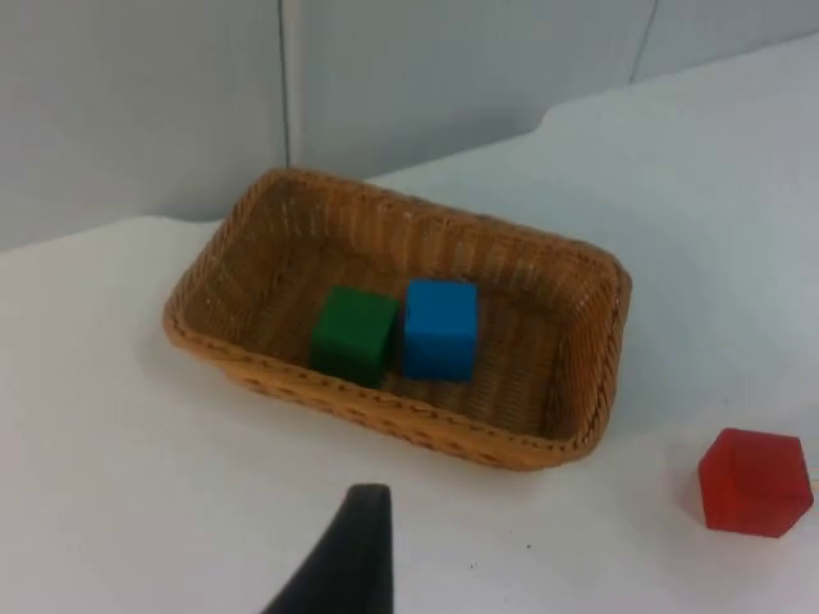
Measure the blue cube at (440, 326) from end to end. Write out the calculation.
Physical size ≈ 7.0 cm
Edge pixels: (437, 380), (443, 281)
Apparent size = √((443 - 437)² + (380 - 281)²) = 99 px
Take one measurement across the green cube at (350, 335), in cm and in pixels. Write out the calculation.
Physical size ≈ 5.2 cm
Edge pixels: (314, 327), (390, 344)
Apparent size = √((390 - 314)² + (344 - 327)²) = 78 px
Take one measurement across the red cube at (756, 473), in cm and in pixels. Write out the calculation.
Physical size ≈ 6.7 cm
Edge pixels: (748, 535), (762, 432)
Apparent size = √((762 - 748)² + (535 - 432)²) = 104 px
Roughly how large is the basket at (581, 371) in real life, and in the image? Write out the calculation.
Physical size ≈ 29.4 cm
Edge pixels: (194, 261), (617, 375)
Apparent size = √((617 - 194)² + (375 - 261)²) = 438 px
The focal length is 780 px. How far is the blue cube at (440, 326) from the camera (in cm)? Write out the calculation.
Distance from the camera = focal length × physical size / apparent size = 780 × 7.0 / 99 = 55.2 cm
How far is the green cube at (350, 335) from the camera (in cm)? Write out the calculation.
Distance from the camera = focal length × physical size / apparent size = 780 × 5.2 / 78 = 52.0 cm
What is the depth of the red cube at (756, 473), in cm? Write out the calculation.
Distance from the camera = focal length × physical size / apparent size = 780 × 6.7 / 104 = 50.2 cm
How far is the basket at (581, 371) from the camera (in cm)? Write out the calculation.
Distance from the camera = focal length × physical size / apparent size = 780 × 29.4 / 438 = 52.4 cm
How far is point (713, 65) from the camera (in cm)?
90.8
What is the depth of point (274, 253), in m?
0.613
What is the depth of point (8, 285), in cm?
59.5
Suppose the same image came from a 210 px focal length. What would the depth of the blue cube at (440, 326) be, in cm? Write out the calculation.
Distance from the camera = focal length × physical size / apparent size = 210 × 7.0 / 99 = 14.8 cm
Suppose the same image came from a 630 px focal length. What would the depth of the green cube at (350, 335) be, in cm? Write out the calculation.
Distance from the camera = focal length × physical size / apparent size = 630 × 5.2 / 78 = 42.0 cm
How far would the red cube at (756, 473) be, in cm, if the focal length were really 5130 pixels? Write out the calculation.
Distance from the camera = focal length × physical size / apparent size = 5130 × 6.7 / 104 = 330.5 cm
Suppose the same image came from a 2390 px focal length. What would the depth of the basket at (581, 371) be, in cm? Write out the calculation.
Distance from the camera = focal length × physical size / apparent size = 2390 × 29.4 / 438 = 160.4 cm
